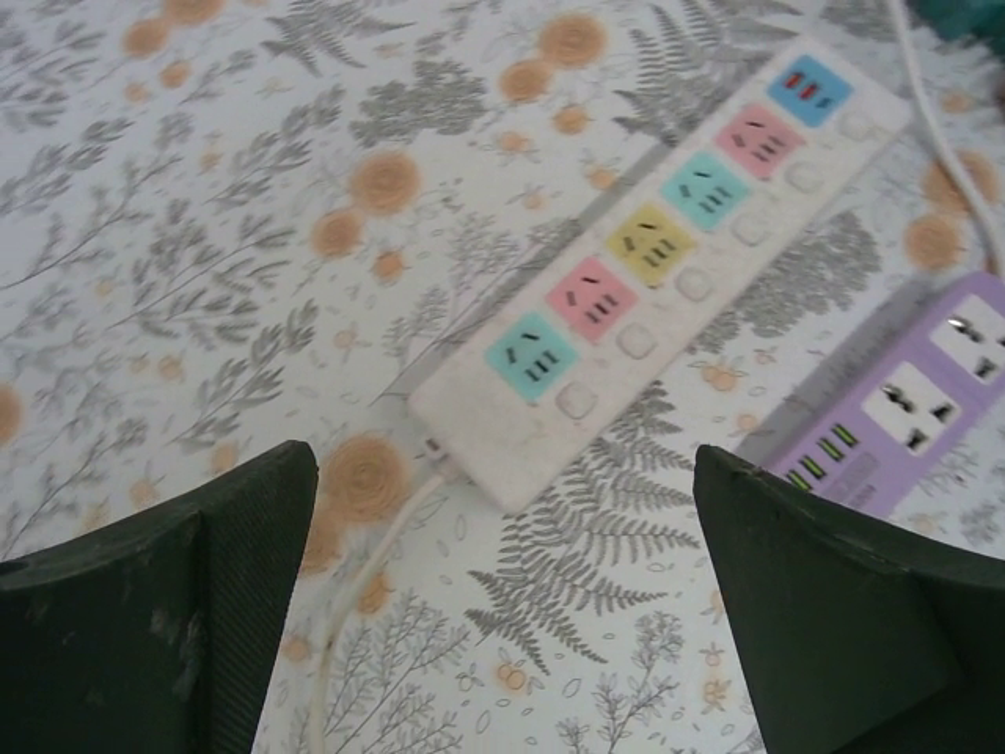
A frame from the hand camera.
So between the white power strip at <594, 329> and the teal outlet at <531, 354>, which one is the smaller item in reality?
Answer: the teal outlet
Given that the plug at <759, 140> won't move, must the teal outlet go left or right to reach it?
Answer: right
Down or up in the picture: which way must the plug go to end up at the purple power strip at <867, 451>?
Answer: down
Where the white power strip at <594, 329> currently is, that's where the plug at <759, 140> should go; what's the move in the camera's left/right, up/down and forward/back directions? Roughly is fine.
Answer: left by 90 millimeters, down by 101 millimeters and back by 18 millimeters
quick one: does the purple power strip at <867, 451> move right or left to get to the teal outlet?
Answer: left
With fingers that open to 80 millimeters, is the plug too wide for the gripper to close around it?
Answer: no
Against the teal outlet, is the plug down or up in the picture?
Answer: up
